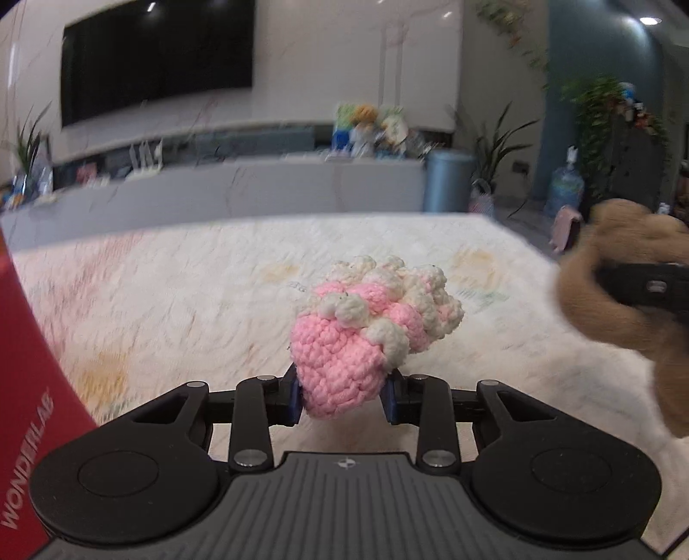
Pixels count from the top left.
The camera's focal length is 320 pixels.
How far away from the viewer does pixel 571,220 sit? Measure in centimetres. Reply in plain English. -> 135 centimeters or so.
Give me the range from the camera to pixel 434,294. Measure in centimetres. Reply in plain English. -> Depth: 14 centimeters.
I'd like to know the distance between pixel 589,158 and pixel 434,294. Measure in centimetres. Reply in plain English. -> That's roughly 266 centimeters.
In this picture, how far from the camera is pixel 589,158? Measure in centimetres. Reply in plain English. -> 179 centimeters.
